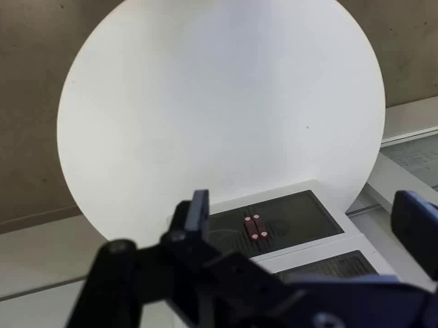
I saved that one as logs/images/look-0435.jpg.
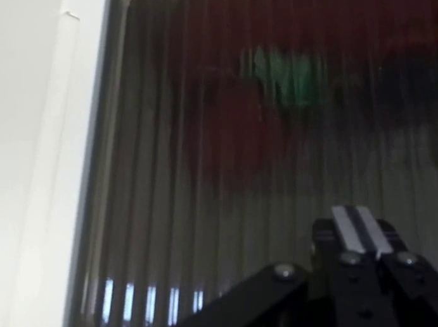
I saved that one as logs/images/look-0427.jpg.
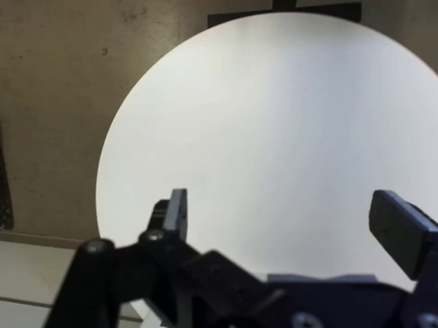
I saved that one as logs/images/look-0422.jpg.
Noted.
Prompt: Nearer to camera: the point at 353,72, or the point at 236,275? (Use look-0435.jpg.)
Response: The point at 236,275

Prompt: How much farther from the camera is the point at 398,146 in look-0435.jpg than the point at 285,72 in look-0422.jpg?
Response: 103.0 centimeters

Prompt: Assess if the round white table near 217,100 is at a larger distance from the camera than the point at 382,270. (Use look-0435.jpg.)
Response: Yes

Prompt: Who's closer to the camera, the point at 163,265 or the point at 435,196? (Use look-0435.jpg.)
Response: The point at 163,265

